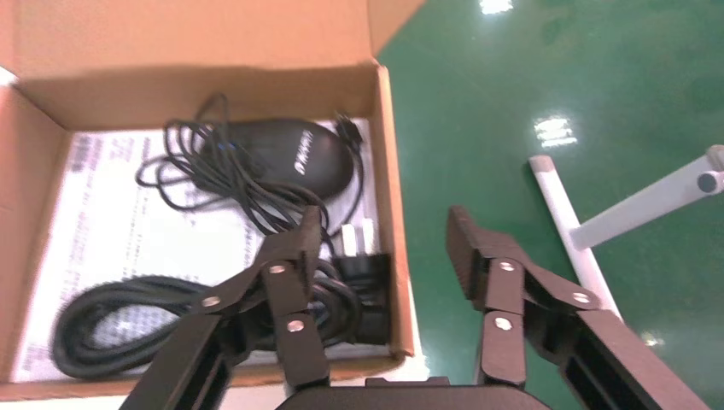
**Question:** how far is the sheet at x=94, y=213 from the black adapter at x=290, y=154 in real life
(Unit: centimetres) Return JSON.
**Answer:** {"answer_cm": 14.8}

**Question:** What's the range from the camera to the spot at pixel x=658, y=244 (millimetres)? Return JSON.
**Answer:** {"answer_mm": 1133}

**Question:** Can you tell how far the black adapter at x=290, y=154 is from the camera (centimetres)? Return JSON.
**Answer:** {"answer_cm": 24.8}

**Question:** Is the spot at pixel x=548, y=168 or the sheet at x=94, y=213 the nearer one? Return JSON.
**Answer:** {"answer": "sheet at x=94, y=213"}

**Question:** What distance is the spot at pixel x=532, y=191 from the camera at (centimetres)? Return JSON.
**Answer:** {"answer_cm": 117.9}

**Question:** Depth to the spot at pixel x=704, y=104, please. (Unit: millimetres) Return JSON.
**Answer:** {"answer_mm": 1325}

